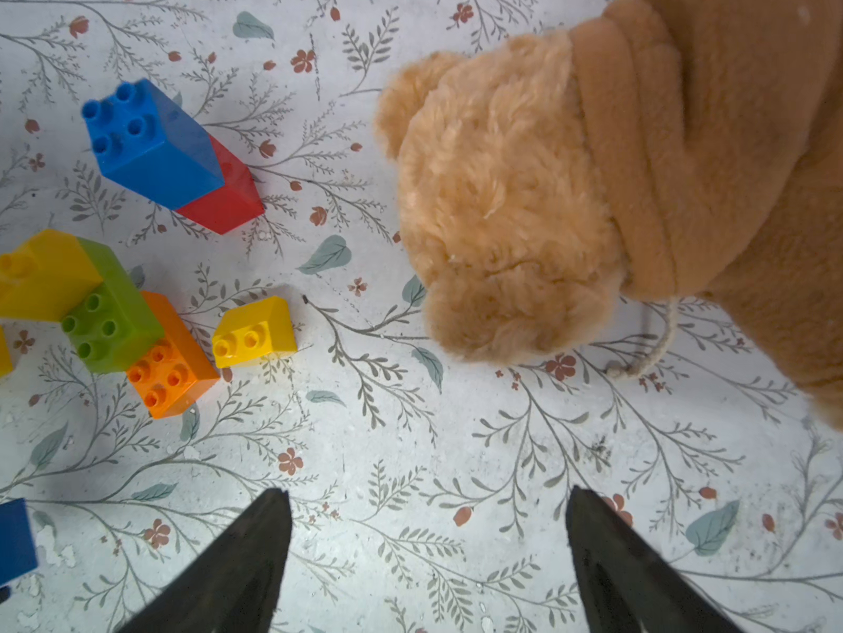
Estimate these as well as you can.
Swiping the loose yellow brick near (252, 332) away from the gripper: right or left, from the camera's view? left
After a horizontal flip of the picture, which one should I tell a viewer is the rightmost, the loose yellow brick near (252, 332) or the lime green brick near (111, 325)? the lime green brick
